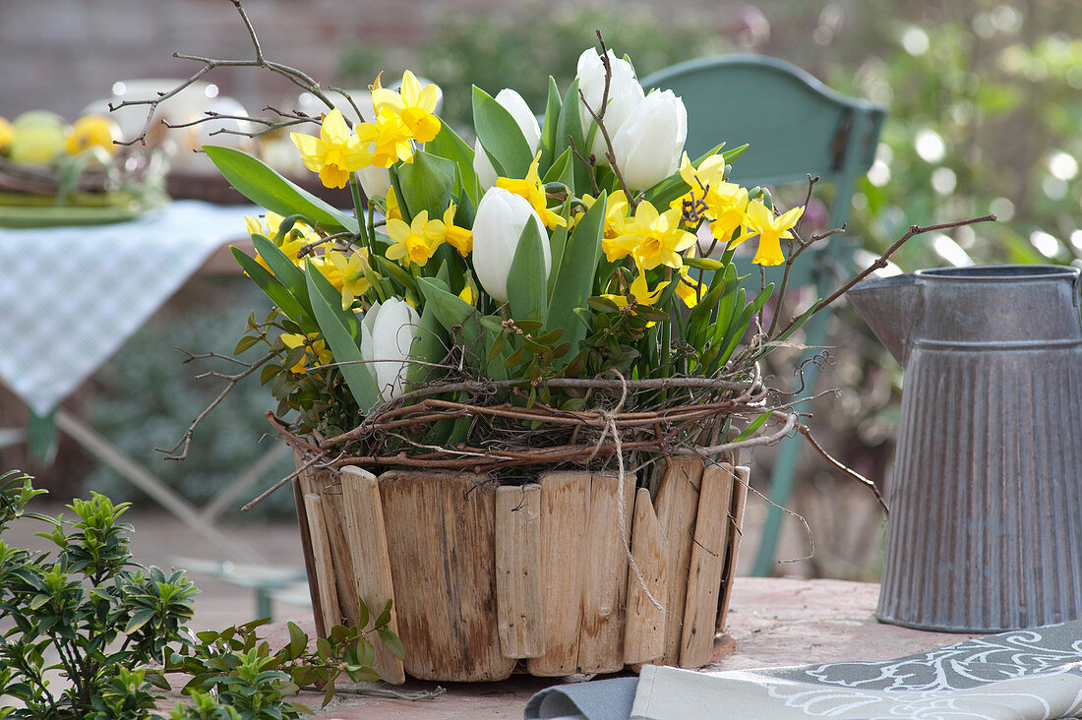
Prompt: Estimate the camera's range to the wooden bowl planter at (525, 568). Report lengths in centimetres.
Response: 106.7 cm.

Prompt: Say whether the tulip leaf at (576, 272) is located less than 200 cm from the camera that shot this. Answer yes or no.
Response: Yes.

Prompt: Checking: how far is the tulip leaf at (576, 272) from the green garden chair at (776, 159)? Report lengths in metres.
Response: 0.867 m.

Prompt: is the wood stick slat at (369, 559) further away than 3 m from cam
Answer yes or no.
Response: No.

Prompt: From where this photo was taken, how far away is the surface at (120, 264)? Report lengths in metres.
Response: 1.877 m.

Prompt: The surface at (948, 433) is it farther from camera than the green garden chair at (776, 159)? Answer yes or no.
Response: No.

